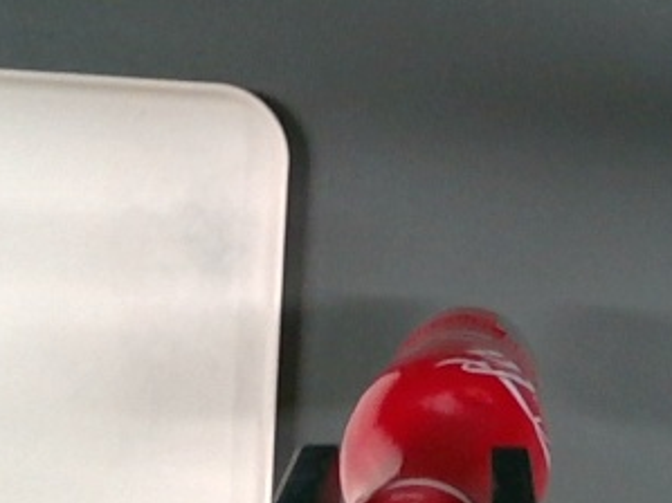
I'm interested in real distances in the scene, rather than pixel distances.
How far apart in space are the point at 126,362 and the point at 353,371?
11.2 cm

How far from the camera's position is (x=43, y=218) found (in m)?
0.444

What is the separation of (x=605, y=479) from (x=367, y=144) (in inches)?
7.84

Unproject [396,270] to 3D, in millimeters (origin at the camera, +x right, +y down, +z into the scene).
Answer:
(30, 9, 417)

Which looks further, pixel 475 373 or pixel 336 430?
pixel 336 430

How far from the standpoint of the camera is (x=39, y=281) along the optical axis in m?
0.449

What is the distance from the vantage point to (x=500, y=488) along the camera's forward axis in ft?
0.444

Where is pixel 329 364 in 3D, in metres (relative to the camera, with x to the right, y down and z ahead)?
(-0.002, 0.055, 0.429)

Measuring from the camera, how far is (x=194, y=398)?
0.443m

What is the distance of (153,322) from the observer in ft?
1.447

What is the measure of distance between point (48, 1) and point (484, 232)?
23.6 cm

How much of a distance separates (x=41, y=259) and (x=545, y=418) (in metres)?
0.258

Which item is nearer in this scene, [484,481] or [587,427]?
[484,481]

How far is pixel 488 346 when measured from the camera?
0.779 ft

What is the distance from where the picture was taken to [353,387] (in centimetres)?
42.9

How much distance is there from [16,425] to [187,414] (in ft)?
0.287

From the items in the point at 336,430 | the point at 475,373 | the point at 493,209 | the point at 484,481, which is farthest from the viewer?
the point at 336,430

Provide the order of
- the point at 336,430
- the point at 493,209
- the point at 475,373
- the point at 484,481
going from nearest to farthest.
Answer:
the point at 484,481 → the point at 475,373 → the point at 493,209 → the point at 336,430

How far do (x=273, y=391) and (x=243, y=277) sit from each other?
0.058 meters

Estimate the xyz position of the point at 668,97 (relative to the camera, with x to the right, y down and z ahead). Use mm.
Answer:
(154, -72, 384)

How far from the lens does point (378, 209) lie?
41.5cm

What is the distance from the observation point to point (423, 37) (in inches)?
15.72
